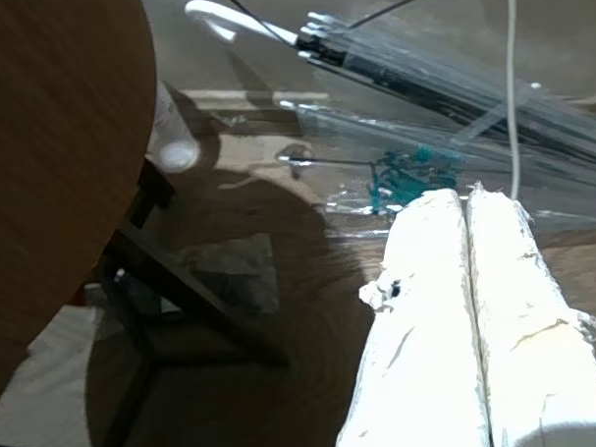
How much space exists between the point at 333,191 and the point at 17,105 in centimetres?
58.6

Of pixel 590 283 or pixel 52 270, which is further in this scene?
pixel 590 283

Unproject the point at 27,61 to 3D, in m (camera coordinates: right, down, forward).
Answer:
(-0.105, -0.063, 0.273)

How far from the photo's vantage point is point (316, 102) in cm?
79.3

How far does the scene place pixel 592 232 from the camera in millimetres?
730

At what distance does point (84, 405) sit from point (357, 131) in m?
0.462

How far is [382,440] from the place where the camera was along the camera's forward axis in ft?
0.237

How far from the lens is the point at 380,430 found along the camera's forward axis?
74 millimetres

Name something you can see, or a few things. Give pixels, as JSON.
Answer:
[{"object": "clear folded umbrella", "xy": [523, 122]}]

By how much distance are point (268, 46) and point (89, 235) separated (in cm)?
46.8

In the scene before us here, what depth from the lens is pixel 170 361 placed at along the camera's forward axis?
30.55 inches

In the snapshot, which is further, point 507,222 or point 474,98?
point 474,98

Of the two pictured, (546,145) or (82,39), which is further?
(546,145)

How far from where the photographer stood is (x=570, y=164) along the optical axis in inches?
26.65

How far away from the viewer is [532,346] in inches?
3.11

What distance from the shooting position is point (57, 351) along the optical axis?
0.837m

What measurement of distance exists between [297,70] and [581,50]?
333 mm

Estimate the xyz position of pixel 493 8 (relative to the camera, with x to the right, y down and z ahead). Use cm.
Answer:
(19.8, -21.8, 62.4)
